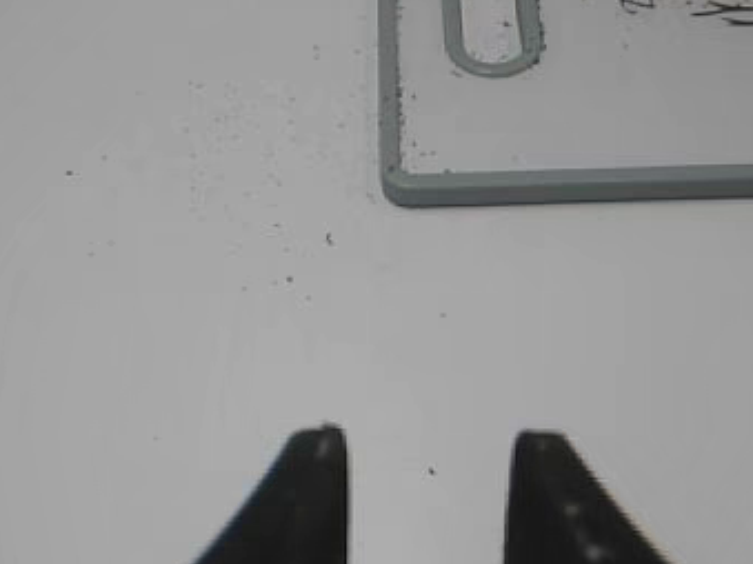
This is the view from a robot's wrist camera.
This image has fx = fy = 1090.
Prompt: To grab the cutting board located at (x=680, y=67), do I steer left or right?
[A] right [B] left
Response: A

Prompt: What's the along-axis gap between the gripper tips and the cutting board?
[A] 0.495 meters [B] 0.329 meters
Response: B

